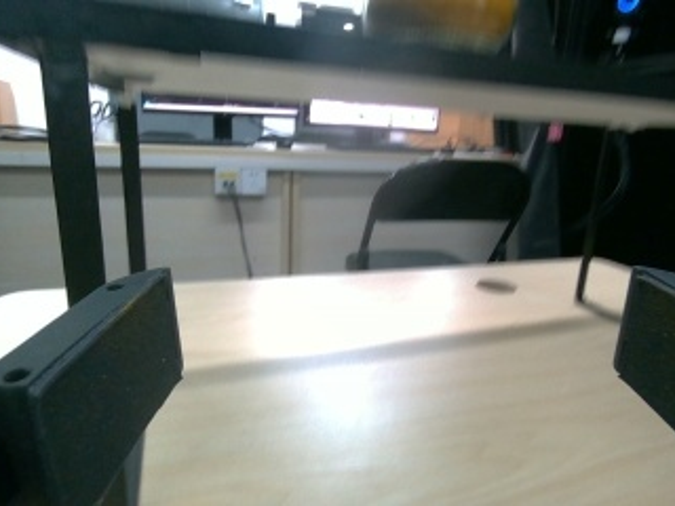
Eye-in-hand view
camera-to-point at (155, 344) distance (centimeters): 8.5
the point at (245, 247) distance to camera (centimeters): 158.8
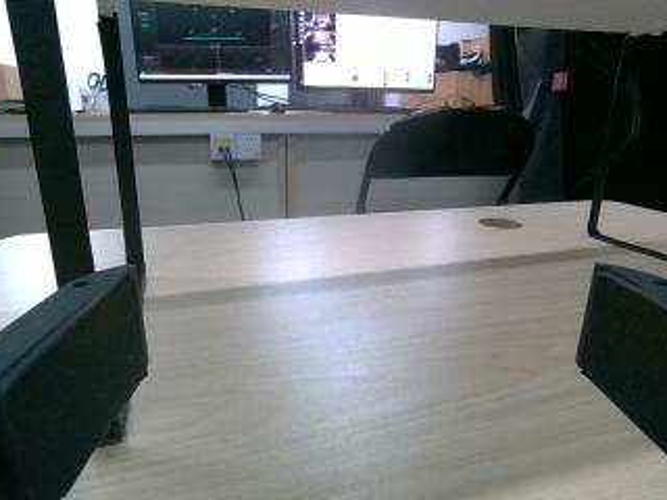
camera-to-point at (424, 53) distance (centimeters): 184.5
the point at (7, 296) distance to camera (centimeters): 35.1
